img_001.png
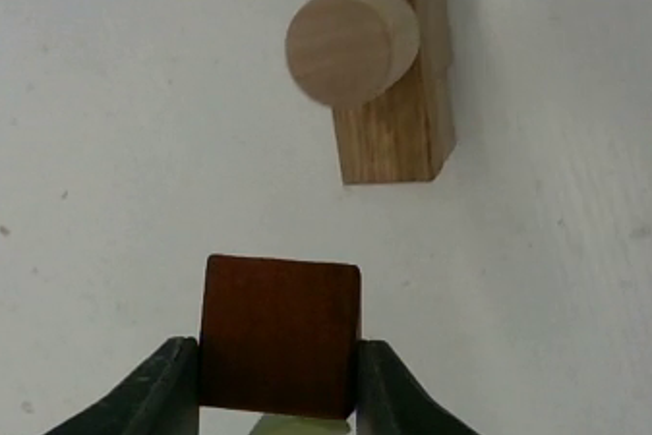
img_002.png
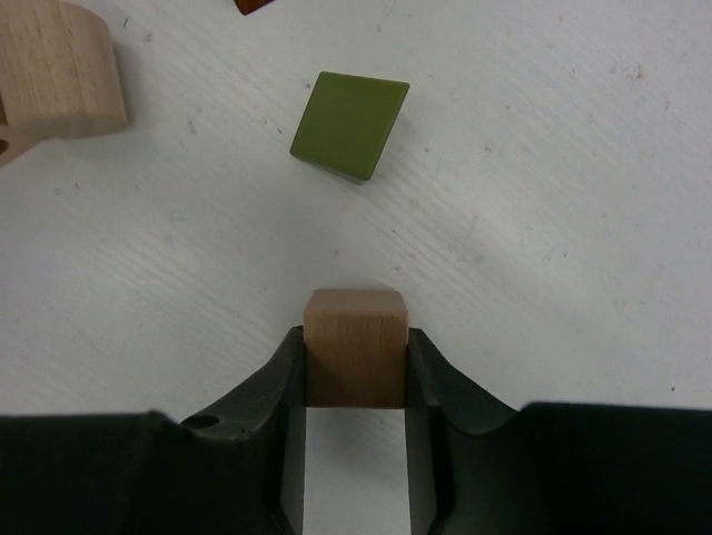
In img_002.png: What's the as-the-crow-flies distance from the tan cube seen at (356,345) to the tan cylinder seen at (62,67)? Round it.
4 inches.
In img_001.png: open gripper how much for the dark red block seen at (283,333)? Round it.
1 inch.
